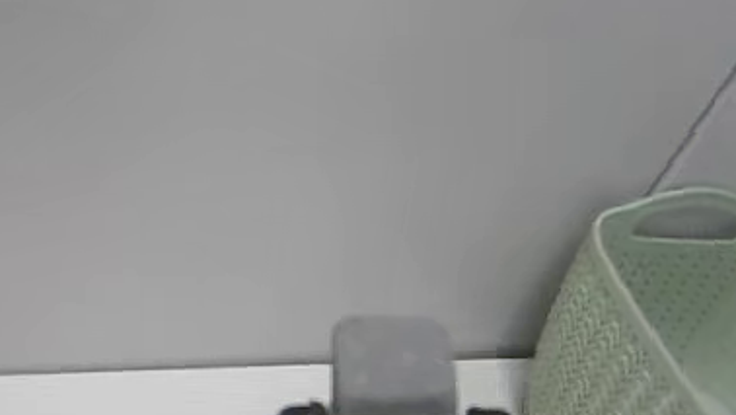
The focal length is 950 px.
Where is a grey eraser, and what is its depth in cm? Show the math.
Location: (392, 359)
Edges: (333, 366), (454, 366)
Span in pixels = 454 - 333 = 121 px
Real span ≈ 1.4 cm
Depth = focal length * real span / span in pixels = 950 * 1.4 / 121 = 11.0 cm
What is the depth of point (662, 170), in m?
0.37
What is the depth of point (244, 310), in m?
0.34
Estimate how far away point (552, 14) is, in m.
0.30
